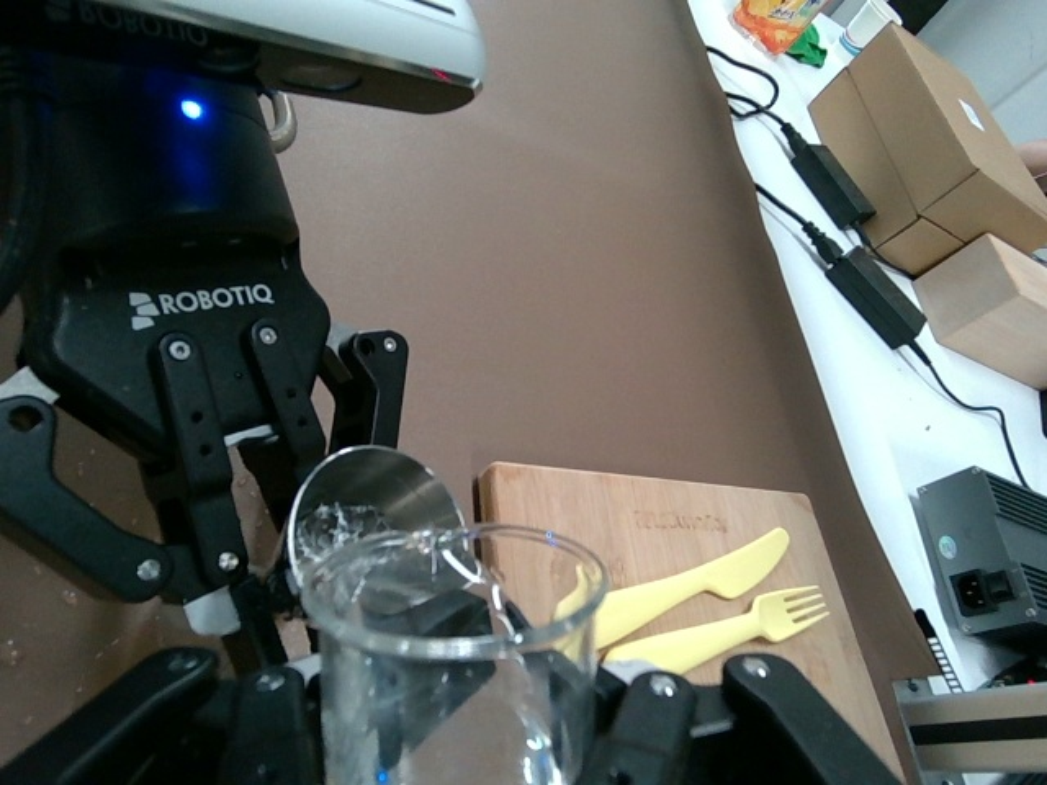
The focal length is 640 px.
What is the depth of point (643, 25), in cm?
72.9
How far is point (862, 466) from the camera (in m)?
0.515
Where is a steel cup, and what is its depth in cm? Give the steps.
Location: (373, 506)
Edges: (286, 530), (434, 476)
Apparent size = √((434 − 286)² + (530 − 476)²) = 158 px
Physical size ≈ 3.9 cm
Depth = focal length × physical size ÷ apparent size = 640 × 3.9 ÷ 158 = 15.8 cm
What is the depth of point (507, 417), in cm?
35.8
